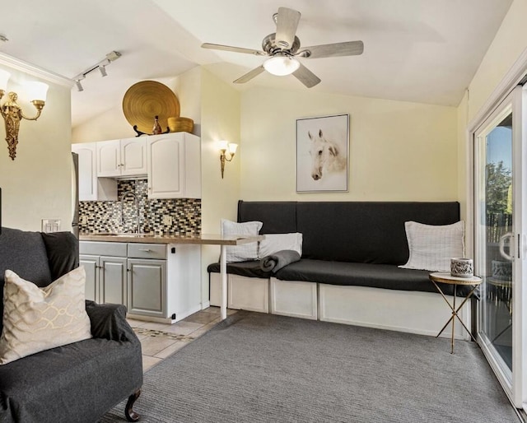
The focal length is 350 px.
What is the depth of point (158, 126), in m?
4.137
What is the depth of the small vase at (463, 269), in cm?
281.2
